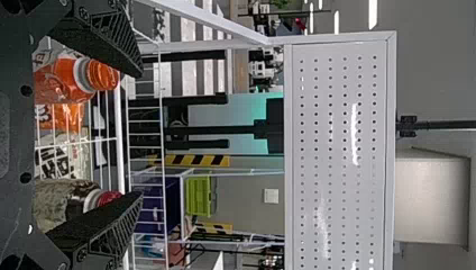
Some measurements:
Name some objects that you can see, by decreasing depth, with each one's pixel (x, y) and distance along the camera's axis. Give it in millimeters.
1. green plastic crate: [199, 197]; 1913 mm
2. dark blue storage bin: [173, 201]; 1886 mm
3. orange snack bag: [64, 117]; 484 mm
4. white perforated metal shelf: [340, 97]; 426 mm
5. bottle with red cap: [56, 201]; 272 mm
6. orange plastic bottle: [66, 80]; 265 mm

